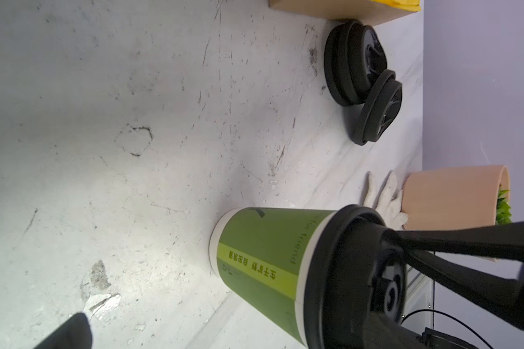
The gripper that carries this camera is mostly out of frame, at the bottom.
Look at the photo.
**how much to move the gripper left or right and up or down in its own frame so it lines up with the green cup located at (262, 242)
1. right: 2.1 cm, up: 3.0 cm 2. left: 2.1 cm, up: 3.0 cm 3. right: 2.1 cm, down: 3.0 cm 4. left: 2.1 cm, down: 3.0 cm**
3

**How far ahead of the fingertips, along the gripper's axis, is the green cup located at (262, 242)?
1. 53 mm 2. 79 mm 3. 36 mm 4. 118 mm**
2

